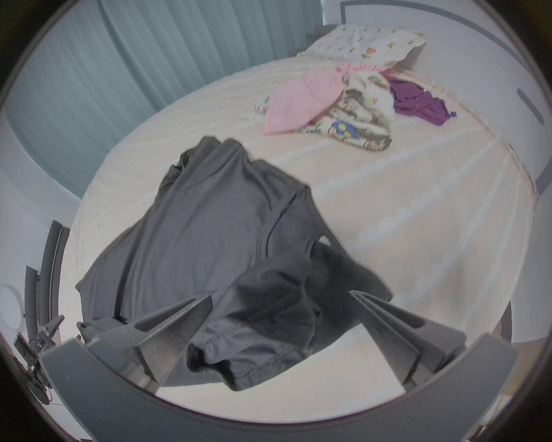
Farther one, point [163, 128] or point [173, 270]?
Answer:
point [163, 128]
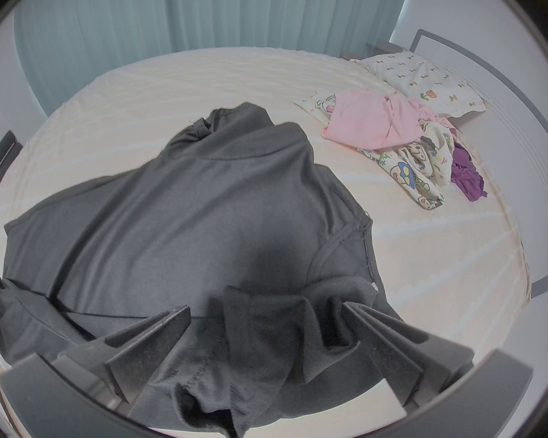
Farther one, point [220, 141] or point [355, 158]?
Answer:
point [355, 158]
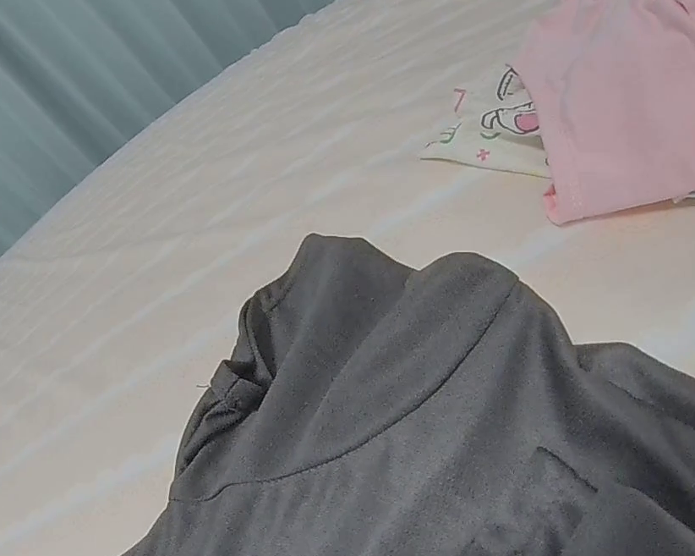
Farther one, point [352, 419] or point [189, 74]?
Answer:
point [189, 74]
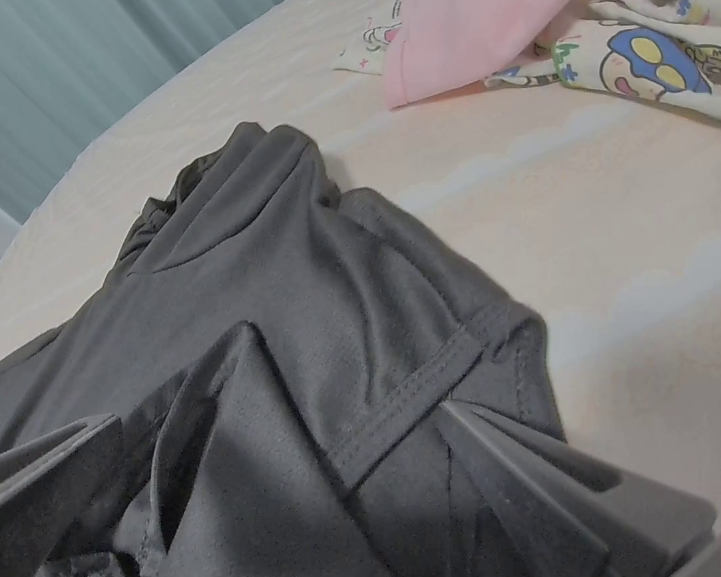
Farther one, point [366, 6] or point [405, 127]?
Answer:
point [366, 6]
